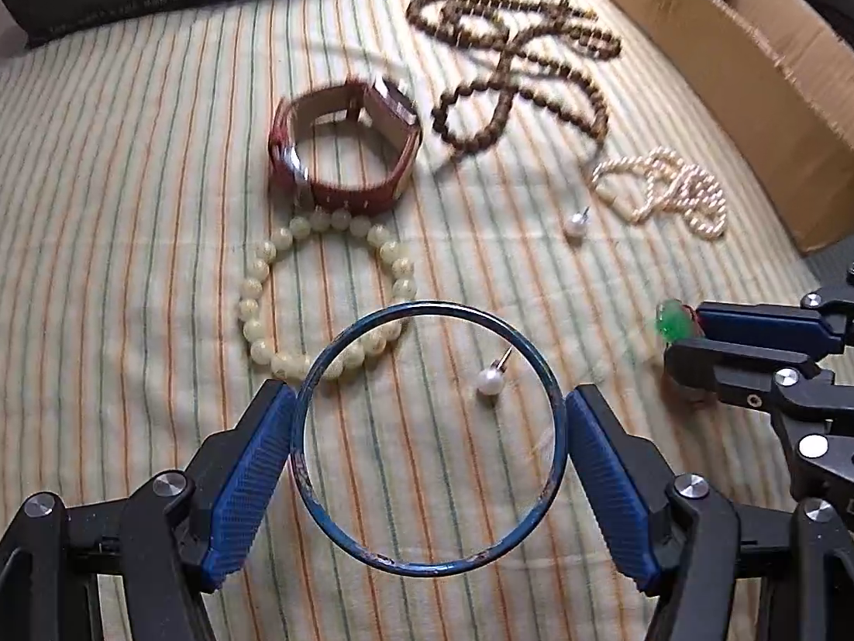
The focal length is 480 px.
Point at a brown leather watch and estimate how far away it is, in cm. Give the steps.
Location: (392, 115)
Edges: (268, 146), (418, 146)
Size in the image = 418 − 268 = 150 px
Actual size ≈ 5.6 cm
Depth = focal length × actual size ÷ size in the image = 480 × 5.6 ÷ 150 = 17.9 cm
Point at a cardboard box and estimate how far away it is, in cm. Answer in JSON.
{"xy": [810, 112], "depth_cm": 16.2}
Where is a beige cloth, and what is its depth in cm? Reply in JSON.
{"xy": [30, 262], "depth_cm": 14.4}
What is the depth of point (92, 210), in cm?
16.0
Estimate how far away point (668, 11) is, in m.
0.23
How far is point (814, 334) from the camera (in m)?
0.12
